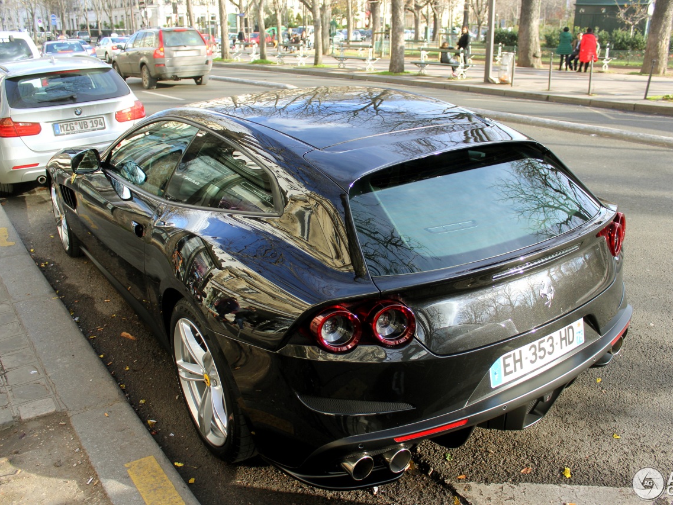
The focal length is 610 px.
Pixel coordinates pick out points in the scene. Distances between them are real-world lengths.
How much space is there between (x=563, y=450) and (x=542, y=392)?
0.65 m

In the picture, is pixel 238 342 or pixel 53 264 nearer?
pixel 238 342

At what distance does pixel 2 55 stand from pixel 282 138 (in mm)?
14186

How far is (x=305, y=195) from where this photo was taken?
100 inches

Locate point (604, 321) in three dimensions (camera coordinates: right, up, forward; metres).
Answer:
(1.21, -0.31, 2.76)

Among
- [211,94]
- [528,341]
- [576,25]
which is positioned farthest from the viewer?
[576,25]

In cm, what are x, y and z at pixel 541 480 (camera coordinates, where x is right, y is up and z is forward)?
(91, -101, 271)

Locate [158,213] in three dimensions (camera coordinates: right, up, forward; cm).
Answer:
(-97, 21, 333)

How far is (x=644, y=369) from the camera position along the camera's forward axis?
3.54 metres

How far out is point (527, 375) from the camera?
2418 mm

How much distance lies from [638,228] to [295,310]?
4.95m

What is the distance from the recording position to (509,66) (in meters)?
19.4

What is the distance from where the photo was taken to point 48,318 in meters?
4.25

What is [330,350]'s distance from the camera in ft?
7.13

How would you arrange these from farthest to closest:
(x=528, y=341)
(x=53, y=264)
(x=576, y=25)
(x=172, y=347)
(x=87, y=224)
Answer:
1. (x=576, y=25)
2. (x=53, y=264)
3. (x=87, y=224)
4. (x=172, y=347)
5. (x=528, y=341)

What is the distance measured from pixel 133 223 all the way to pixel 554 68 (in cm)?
2762

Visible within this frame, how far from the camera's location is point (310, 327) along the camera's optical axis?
2210mm

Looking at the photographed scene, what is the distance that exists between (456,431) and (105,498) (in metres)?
1.54

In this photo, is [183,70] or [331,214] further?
[183,70]

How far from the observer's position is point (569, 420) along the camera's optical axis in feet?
10.2

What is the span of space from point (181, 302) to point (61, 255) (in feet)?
11.1

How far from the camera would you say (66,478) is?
2776 mm

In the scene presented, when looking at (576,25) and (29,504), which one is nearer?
(29,504)
